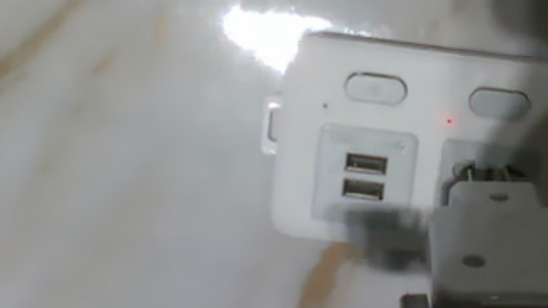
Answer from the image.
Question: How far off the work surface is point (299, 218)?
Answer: It's 2.9 cm up.

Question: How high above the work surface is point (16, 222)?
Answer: Its height is 0.0 cm.

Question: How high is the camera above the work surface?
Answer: It's 28.5 cm up.

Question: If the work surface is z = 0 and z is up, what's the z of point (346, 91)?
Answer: Its height is 3.1 cm.

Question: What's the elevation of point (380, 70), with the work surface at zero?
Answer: It's 3.0 cm up.

